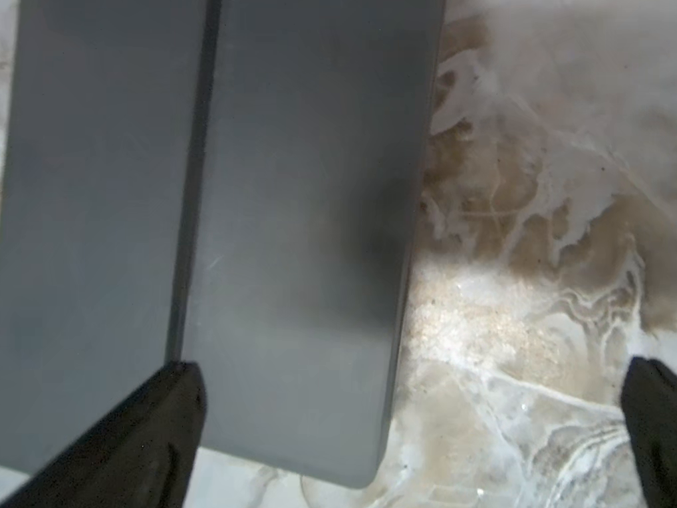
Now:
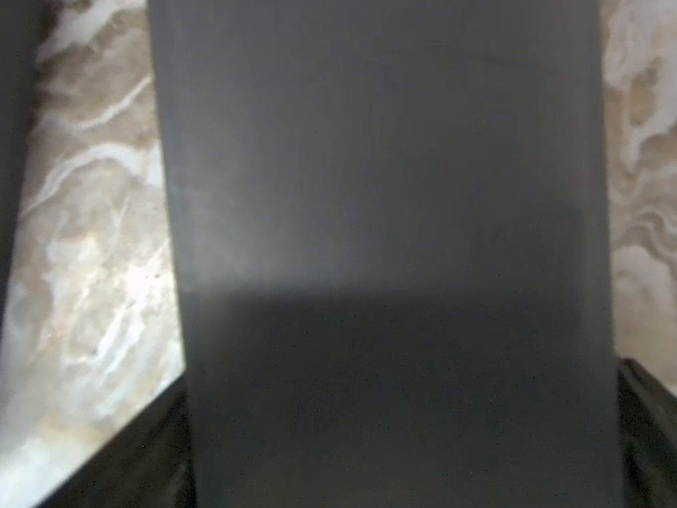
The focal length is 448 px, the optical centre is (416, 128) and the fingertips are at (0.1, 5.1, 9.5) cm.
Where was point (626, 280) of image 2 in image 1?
[556, 334]
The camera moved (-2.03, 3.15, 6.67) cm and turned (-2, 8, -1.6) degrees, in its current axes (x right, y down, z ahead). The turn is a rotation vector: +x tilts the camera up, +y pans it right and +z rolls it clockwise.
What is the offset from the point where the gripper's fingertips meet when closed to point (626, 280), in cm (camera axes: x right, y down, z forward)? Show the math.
Same point in image 1: (556, 334)
Lens distortion: small
Without the rotation = (556, 334) rotated by (2, -8, 1.6) degrees = (483, 312)
Parallax in x = 483 - 626 = -143 px
Pixels from centre = 483 - 416 = 67 px
Depth = (focal length * move right - pixels from centre * move ahead) / parallax = (448 * (-2.03) - 67 * 6.67) / (-143) = (-909.44 - 446.89) / (-143) = -1356.33 / (-143) = 9.5 cm
Right of the camera ≈ 4.5 cm
Down from the camera ≈ 3.0 cm
Offset = (right, down, depth) - fingertips = (4.5, 3.0, 9.5) - (0.1, 5.1, 9.5) = (4.4, -2.1, 0.0) cm
Between the fingers? no
